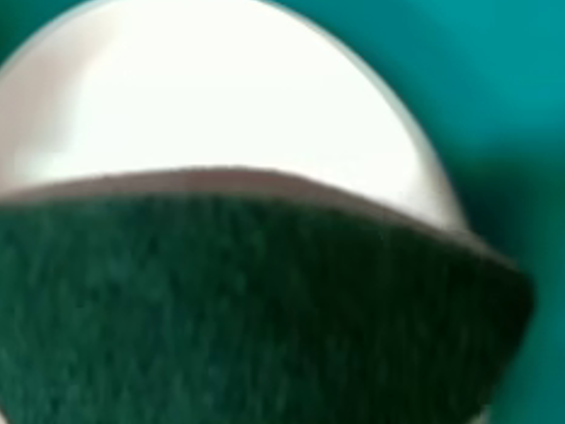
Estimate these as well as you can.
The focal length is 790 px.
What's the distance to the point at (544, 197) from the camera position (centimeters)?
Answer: 18.7 centimeters.
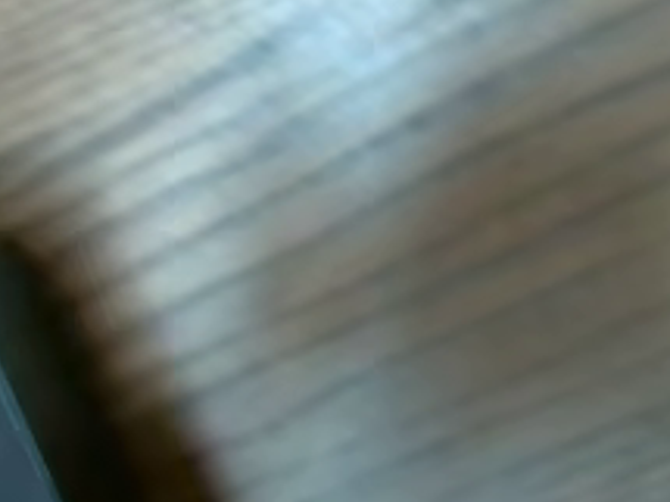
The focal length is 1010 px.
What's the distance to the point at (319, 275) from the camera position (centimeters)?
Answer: 20.2 centimeters.
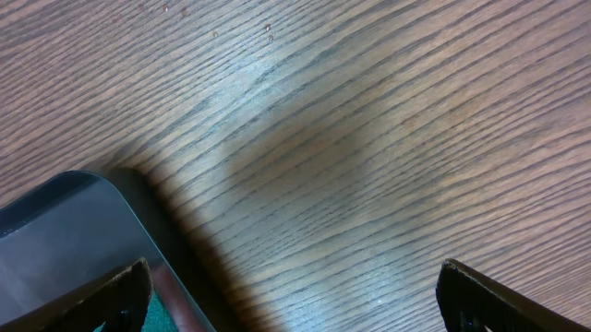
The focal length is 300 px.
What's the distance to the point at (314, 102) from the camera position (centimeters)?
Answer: 19.1 centimeters.
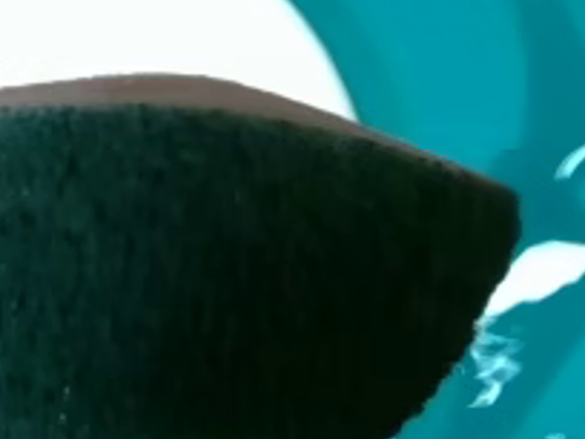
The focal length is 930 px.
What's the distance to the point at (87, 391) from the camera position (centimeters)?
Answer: 6.6 centimeters.
